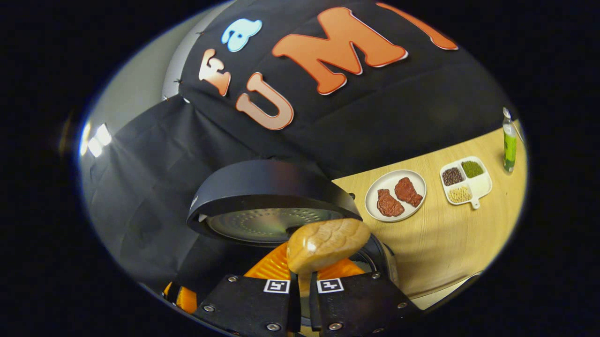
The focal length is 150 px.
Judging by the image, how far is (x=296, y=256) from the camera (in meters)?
0.077

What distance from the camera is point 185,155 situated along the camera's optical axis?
0.707 meters

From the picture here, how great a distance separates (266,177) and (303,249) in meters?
0.056

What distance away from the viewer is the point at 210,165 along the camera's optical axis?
0.778 m

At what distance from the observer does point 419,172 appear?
1.273ft

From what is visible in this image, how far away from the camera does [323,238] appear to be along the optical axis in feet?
0.249

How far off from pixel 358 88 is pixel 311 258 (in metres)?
0.516

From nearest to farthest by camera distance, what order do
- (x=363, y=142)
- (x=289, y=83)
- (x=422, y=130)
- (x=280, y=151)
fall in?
(x=422, y=130) < (x=289, y=83) < (x=363, y=142) < (x=280, y=151)

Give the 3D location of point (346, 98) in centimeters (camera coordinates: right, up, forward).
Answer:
(15.5, 28.7, 44.0)

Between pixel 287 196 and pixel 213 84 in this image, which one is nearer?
pixel 287 196

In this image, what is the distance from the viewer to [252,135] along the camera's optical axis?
756mm

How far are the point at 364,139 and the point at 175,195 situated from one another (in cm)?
100.1

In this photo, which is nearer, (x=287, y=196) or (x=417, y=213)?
(x=287, y=196)

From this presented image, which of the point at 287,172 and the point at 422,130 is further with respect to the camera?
the point at 422,130

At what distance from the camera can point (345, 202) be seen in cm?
11.1

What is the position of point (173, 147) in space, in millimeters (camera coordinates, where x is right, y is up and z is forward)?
(-810, 178, 680)

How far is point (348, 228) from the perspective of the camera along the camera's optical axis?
80mm

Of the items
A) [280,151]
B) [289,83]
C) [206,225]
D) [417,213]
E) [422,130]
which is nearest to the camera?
[206,225]

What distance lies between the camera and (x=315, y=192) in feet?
0.320

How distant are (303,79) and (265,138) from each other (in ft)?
1.331

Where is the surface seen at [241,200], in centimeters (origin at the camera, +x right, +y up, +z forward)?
(-3.7, -2.0, 8.7)

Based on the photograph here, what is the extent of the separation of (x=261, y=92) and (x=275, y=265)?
2.153ft

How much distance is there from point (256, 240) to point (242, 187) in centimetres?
17.5
